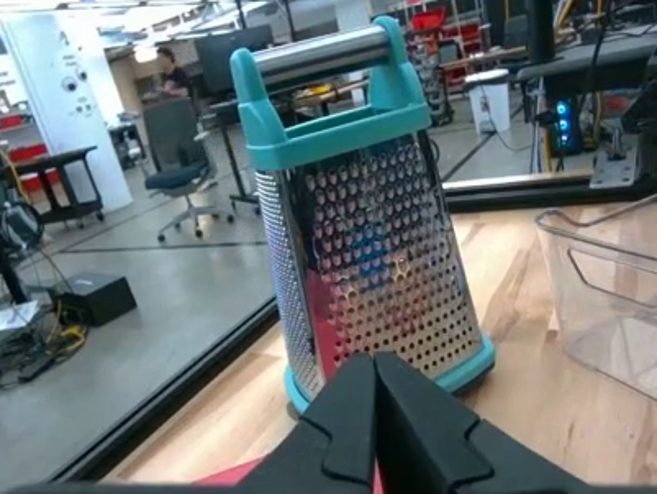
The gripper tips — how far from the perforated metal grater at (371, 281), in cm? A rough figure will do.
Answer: 23 cm
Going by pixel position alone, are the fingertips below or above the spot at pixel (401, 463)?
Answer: above
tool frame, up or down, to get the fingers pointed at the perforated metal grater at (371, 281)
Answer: down
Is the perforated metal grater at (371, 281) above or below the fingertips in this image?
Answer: above
